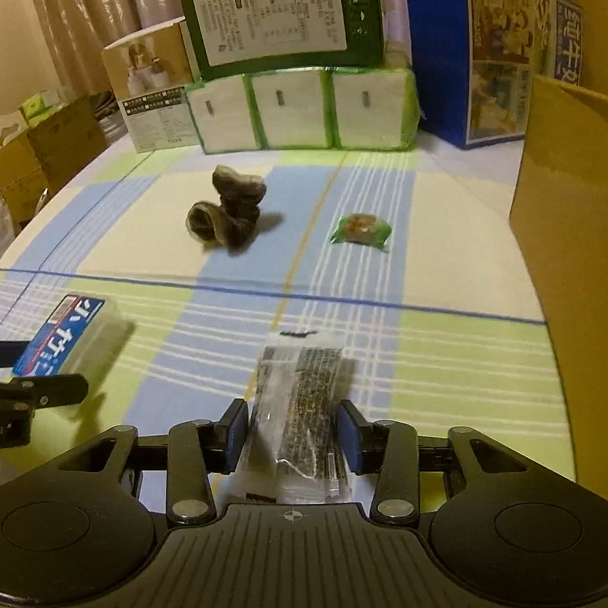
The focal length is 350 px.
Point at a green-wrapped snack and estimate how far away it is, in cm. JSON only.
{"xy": [364, 228], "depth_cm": 23.7}
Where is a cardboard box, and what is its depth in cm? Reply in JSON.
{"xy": [148, 64], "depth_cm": 32.7}
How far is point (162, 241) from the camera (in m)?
0.292
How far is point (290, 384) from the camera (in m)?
0.139
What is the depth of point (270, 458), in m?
0.123
